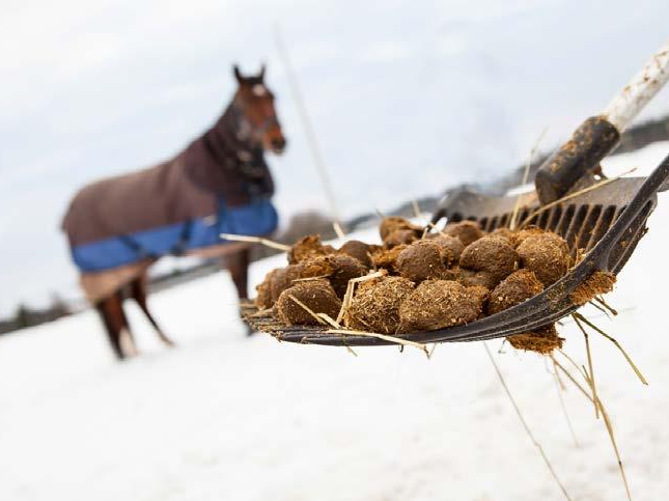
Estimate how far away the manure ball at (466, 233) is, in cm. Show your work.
Edge pixels: (443, 231), (483, 231)
Actual size ≈ 3.5 cm
Size in pixels = 483 − 443 = 40 px
Focal length ≈ 1130 px
Distance = focal length × actual size / size in pixels = 1130 × 3.5 / 40 = 98.9 cm
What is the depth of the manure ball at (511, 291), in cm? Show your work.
Edge pixels: (487, 309), (541, 282)
Actual size ≈ 4.6 cm
Size in pixels = √((541 − 487)² + (309 − 282)²) = 60 px
Distance = focal length × actual size / size in pixels = 1130 × 4.6 / 60 = 86.6 cm
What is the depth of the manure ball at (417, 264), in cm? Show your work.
Edge pixels: (396, 261), (444, 261)
Actual size ≈ 3.9 cm
Size in pixels = 444 − 396 = 48 px
Distance = focal length × actual size / size in pixels = 1130 × 3.9 / 48 = 91.8 cm
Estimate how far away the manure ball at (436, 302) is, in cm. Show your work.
Edge pixels: (400, 305), (482, 305)
Actual size ≈ 6.1 cm
Size in pixels = 482 − 400 = 82 px
Distance = focal length × actual size / size in pixels = 1130 × 6.1 / 82 = 84.1 cm
